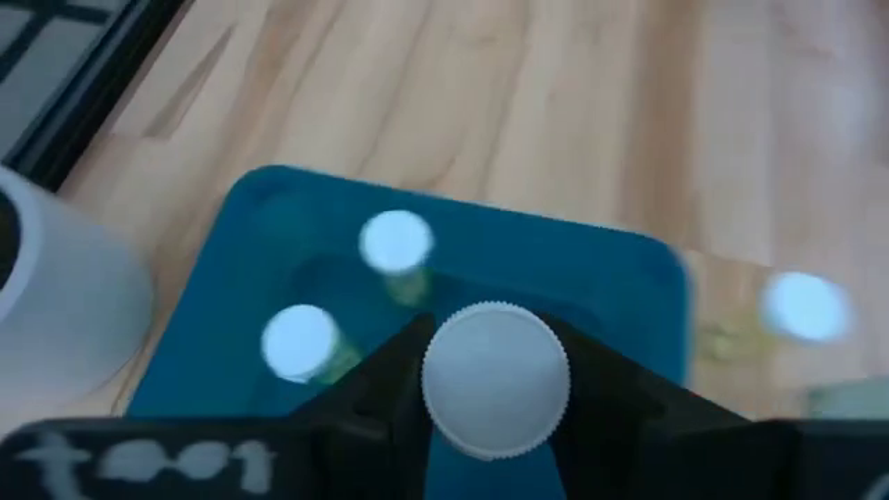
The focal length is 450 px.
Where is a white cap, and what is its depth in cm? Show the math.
Position in the image: (495, 346)
Endpoints: (442, 326), (551, 435)
Apparent span = sqrt((551 - 442)^2 + (435 - 326)^2) = 154 px
True span: about 2.6 cm
Depth = focal length * true span / apparent span = 450 * 2.6 / 154 = 7.6 cm
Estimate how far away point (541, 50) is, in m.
0.296
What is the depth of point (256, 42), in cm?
30.9
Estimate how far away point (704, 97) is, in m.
0.277
